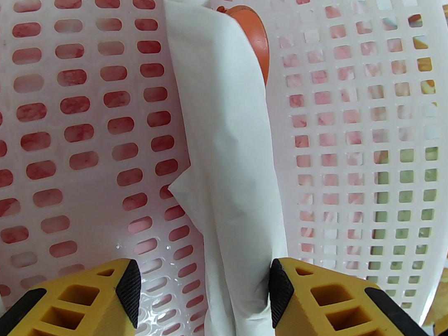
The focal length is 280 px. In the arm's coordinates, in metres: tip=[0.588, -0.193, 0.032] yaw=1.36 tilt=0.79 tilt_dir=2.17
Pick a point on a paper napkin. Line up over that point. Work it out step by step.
Paper napkin: pixel (227, 128)
Going straight down, the gripper lands at: (163, 248)
Offset right in the image ≈ 0.001 m
Offset up in the image ≈ 0.046 m
Image right, in the arm's axes = (cos(yaw), sin(yaw)) = (cos(1.36), sin(1.36)) = (0.209, 0.978)
Image up, in the arm's axes = (-sin(yaw), cos(yaw)) = (-0.978, 0.209)
Move = offset right × image right + offset up × image up = 0.001 × (0.209, 0.978) + 0.046 × (-0.978, 0.209) = (-0.045, 0.011) m
Target = tip + move = (0.588, -0.193) + (-0.045, 0.011) = (0.543, -0.182) m
Length of the move = √((-0.045)² + 0.011²) = 0.046 m
Lined up before the move (within 0.02 m)? 0.046 ≥ 0.02, so no
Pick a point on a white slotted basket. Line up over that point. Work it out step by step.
White slotted basket: pixel (360, 85)
Going straight down, the gripper lands at: (163, 248)
Offset right in the image ≈ 0.077 m
Offset up in the image ≈ 0.070 m
Image right, in the arm's axes = (cos(yaw), sin(yaw)) = (cos(1.36), sin(1.36)) = (0.209, 0.978)
Image up, in the arm's axes = (-sin(yaw), cos(yaw)) = (-0.978, 0.209)
Move = offset right × image right + offset up × image up = 0.077 × (0.209, 0.978) + 0.070 × (-0.978, 0.209) = (-0.052, 0.090) m
Target = tip + move = (0.588, -0.193) + (-0.052, 0.090) = (0.536, -0.103) m
Length of the move = √((-0.052)² + 0.090²) = 0.104 m
Lined up before the move (within 0.02 m)? 0.104 ≥ 0.02, so no
